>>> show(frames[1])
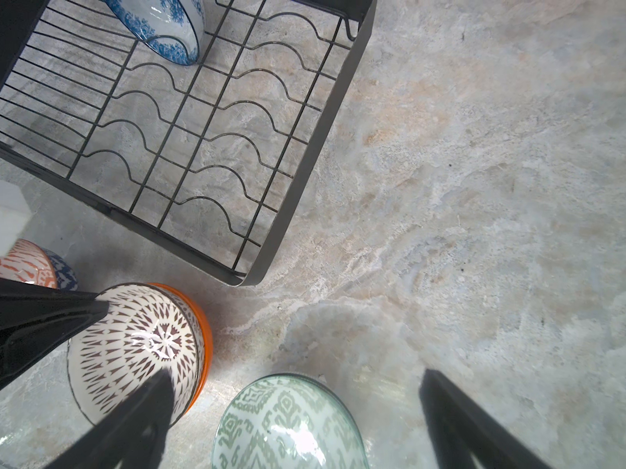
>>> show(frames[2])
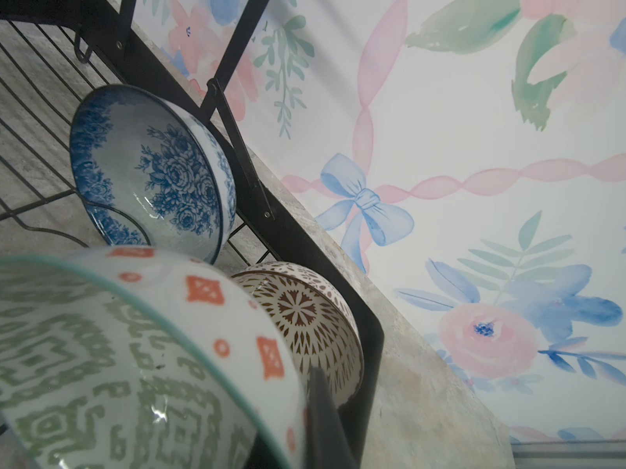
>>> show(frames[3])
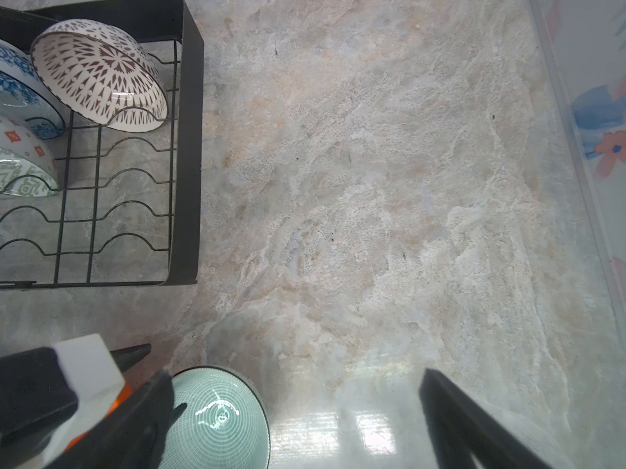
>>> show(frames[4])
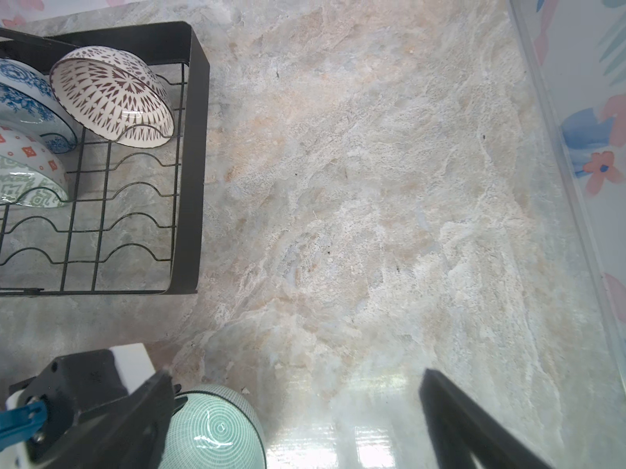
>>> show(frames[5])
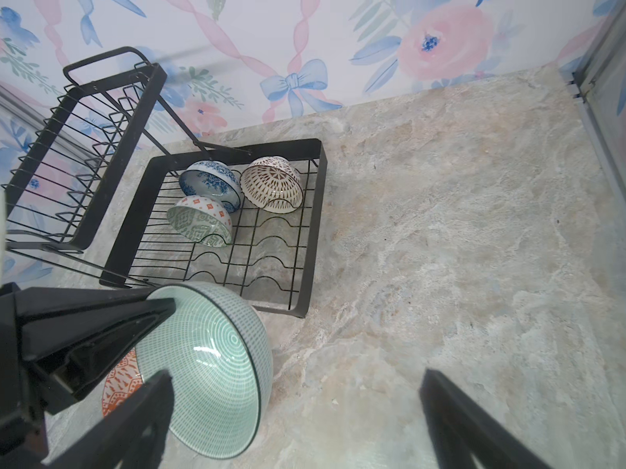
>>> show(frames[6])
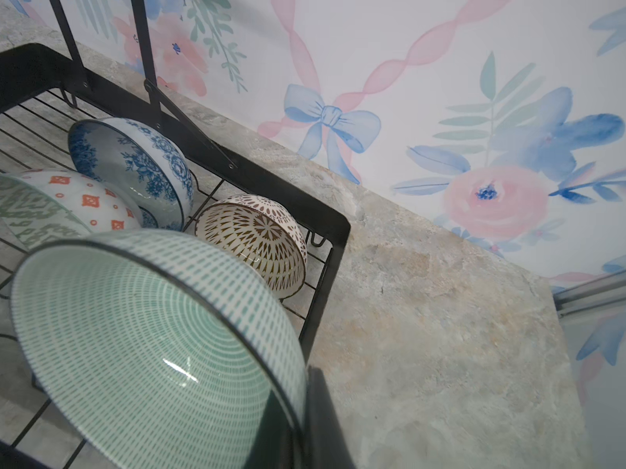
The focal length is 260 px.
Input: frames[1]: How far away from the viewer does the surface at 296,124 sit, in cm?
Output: 28.6 cm from the camera.
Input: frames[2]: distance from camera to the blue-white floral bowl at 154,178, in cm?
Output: Depth: 20.2 cm.
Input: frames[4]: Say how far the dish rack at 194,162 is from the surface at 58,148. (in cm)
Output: Around 20.1 cm.
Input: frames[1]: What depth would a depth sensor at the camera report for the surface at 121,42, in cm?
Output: Maybe 31.9 cm.
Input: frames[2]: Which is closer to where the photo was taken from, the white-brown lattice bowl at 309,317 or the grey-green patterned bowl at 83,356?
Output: I'd say the grey-green patterned bowl.
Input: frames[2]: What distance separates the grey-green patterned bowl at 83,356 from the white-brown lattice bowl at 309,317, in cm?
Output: Roughly 14.5 cm in a straight line.
